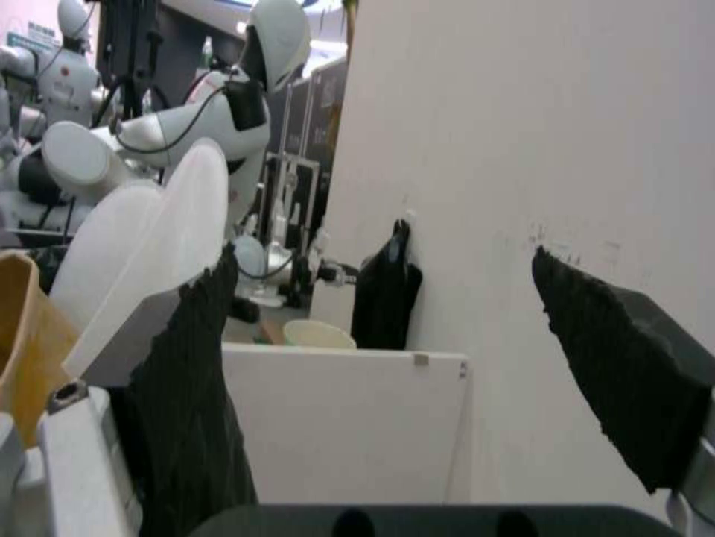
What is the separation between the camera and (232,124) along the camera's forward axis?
2.644 ft

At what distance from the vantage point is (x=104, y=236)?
284mm

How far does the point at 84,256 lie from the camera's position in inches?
10.98

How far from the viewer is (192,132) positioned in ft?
2.552

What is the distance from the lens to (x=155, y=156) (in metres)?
0.747

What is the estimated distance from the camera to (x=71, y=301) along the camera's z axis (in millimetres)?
270

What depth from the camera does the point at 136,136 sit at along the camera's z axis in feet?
2.415
